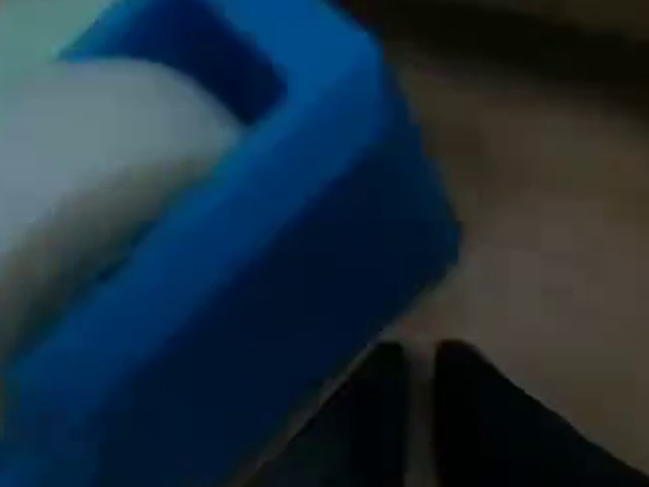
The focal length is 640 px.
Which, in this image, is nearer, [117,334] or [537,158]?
[117,334]

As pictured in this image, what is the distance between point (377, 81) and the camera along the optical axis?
79mm

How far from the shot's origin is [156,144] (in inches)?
3.05

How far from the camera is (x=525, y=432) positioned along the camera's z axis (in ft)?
0.233

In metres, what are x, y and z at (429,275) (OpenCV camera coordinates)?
(0.018, 0.005, 0.108)

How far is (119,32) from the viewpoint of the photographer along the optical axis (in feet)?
0.301

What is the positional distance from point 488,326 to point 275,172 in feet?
0.163

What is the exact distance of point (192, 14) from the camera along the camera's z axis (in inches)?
3.65

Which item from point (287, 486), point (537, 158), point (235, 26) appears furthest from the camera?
point (537, 158)

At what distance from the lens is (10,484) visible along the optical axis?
0.076 m

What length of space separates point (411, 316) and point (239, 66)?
0.050 metres

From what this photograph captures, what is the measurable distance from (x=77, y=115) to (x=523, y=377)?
7.6 centimetres

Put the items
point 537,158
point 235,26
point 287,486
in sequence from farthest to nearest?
point 537,158 > point 235,26 > point 287,486

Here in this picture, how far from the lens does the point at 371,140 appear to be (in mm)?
80

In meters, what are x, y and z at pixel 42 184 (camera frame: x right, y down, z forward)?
(-0.032, -0.007, 0.074)

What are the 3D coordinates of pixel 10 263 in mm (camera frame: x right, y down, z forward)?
(-35, 2, 73)

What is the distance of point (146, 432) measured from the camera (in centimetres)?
8.5

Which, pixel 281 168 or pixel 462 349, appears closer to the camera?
pixel 281 168

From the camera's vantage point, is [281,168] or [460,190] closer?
[281,168]

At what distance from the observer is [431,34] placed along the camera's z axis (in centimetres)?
12.8

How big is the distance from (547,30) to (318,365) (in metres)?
0.076

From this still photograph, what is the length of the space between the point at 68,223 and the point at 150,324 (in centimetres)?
1.5

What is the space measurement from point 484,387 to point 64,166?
5.9cm
